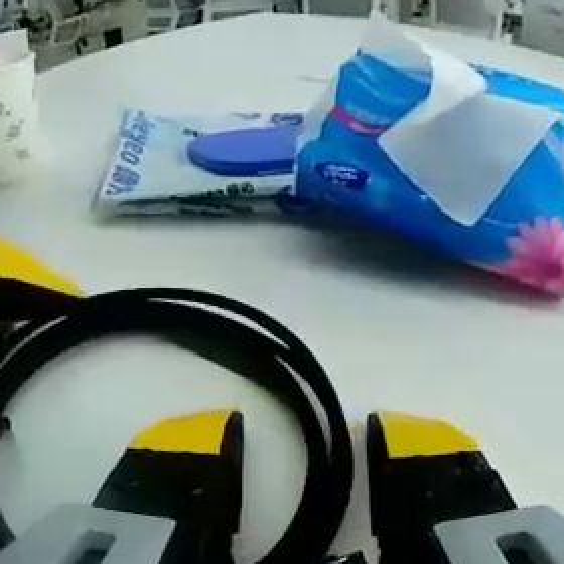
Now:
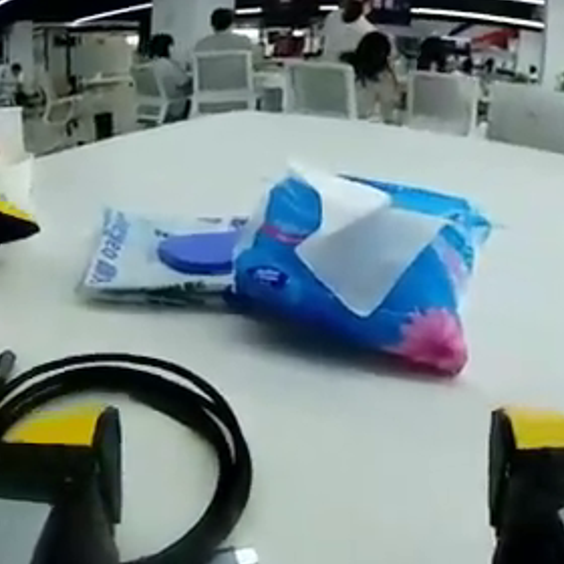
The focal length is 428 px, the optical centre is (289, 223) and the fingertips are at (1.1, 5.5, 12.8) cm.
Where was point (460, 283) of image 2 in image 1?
out of view
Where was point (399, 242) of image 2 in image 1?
[506, 136]
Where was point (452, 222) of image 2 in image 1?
[561, 116]
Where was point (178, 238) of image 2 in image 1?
[211, 137]
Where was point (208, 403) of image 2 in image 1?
[284, 352]
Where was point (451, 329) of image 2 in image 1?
out of view
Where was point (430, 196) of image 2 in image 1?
[527, 83]
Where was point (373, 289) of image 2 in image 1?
[478, 192]
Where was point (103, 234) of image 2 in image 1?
[121, 136]
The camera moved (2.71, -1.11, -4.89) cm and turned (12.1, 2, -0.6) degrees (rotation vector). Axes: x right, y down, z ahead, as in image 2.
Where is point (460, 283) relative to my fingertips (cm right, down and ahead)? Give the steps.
In image 1: out of view, so can't triangulate
Depth by eye ≈ 20.6 cm
Right of the camera ≈ 8.8 cm
Down from the camera ≈ 3.1 cm
Offset = (right, down, depth) − fingertips = (8.8, 3.1, 20.6) − (1.1, 5.5, 12.8) = (7.7, -2.4, 7.8) cm
Between the fingers? no
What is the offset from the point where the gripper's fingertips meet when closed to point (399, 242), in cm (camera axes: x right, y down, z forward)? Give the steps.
In image 1: (506, 136)
Lens distortion: too large to triangulate
Depth by eye ≈ 21.2 cm
Right of the camera ≈ 5.6 cm
Down from the camera ≈ 1.0 cm
Offset = (right, down, depth) − fingertips = (5.6, 1.0, 21.2) − (1.1, 5.5, 12.8) = (4.5, -4.5, 8.4) cm
Between the fingers? no
